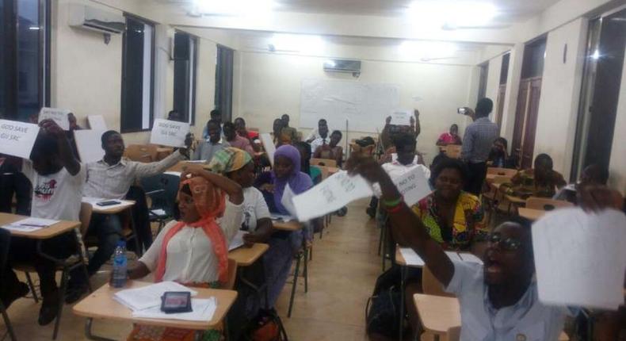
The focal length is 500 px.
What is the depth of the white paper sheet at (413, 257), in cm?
271.3
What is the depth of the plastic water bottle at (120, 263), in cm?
214.3
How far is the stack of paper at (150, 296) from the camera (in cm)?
202.7
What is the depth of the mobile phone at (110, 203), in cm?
373.7
